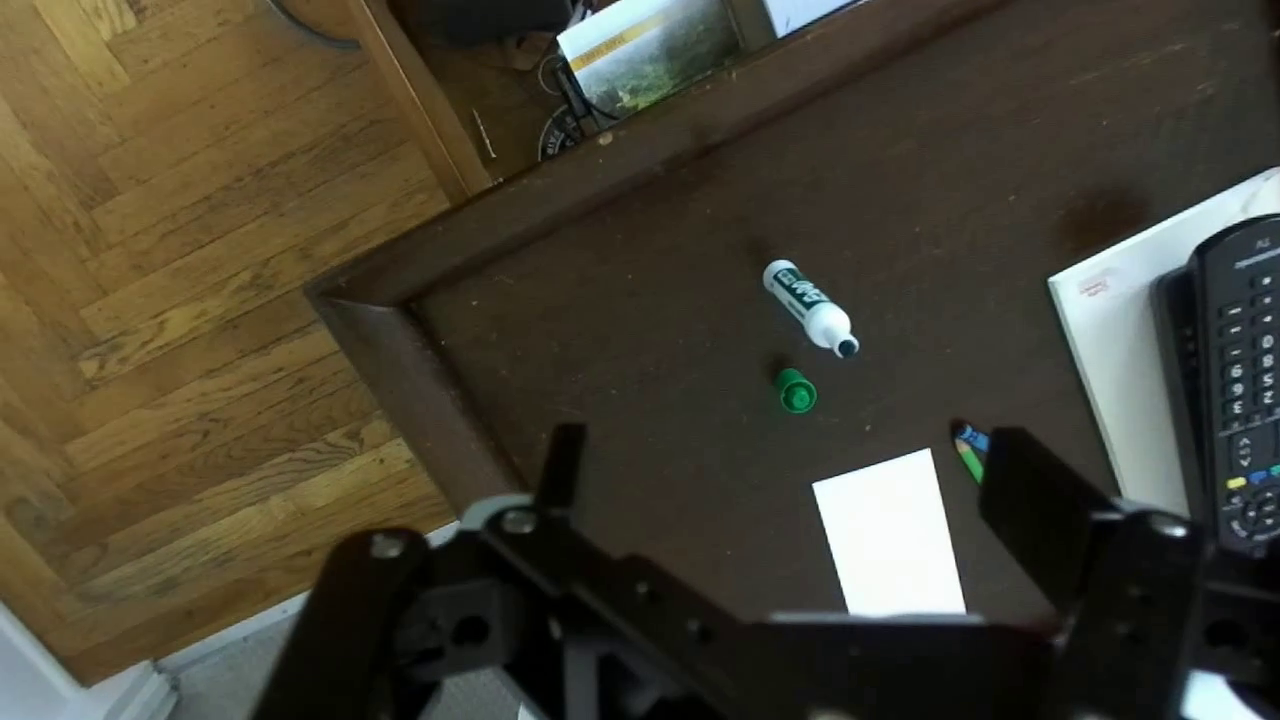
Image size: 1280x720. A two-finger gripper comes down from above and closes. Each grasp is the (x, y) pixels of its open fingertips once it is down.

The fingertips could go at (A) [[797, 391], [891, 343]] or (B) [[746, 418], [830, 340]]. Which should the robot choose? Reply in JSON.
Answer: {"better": "B", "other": "finger_hits_object"}

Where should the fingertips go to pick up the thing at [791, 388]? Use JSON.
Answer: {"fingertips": [[761, 402], [823, 366]]}

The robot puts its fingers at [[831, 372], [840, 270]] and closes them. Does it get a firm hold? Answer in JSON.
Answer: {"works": true}

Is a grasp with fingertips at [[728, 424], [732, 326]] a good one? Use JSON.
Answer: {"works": false, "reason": "misses"}

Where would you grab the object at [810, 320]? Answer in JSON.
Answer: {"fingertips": [[799, 255], [847, 379]]}

